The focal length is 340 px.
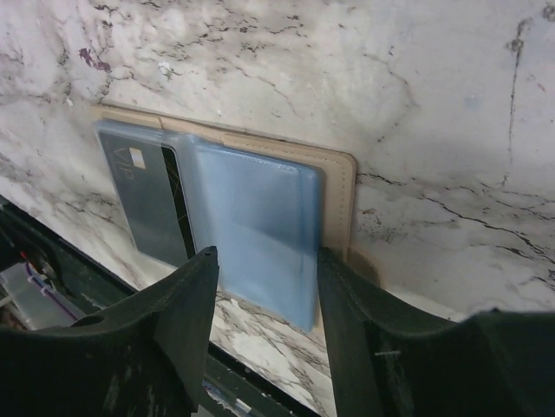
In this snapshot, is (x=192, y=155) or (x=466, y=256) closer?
(x=466, y=256)

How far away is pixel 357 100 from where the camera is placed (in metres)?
0.11

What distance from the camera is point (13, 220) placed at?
1.365 ft

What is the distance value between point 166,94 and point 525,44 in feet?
0.46

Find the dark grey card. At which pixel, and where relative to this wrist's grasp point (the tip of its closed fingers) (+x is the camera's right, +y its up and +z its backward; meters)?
[153,205], offset (-0.066, 0.023, -0.043)

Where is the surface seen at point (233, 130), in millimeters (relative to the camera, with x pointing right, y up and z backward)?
(-20, 35, -149)

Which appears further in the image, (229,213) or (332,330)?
(229,213)

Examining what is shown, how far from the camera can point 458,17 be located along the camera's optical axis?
3.42 inches

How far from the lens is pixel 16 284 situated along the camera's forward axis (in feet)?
2.22

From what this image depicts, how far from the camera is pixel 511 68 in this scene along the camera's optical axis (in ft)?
0.28

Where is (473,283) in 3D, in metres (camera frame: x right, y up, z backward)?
(0.071, -0.026, -0.123)

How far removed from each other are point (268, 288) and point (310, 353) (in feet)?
0.19

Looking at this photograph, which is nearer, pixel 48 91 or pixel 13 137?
pixel 48 91

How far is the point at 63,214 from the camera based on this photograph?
0.32 meters

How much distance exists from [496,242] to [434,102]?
5.1 centimetres

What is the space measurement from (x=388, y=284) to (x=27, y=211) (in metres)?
0.42

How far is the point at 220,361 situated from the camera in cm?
30.1

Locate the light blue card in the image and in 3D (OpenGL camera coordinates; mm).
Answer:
[255,200], at (-11, 5, -151)

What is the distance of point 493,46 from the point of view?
86 mm
